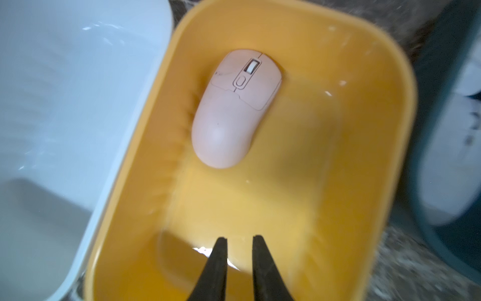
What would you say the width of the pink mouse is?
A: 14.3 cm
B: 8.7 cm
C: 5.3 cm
C
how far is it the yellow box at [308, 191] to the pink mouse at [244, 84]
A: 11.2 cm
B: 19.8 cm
A
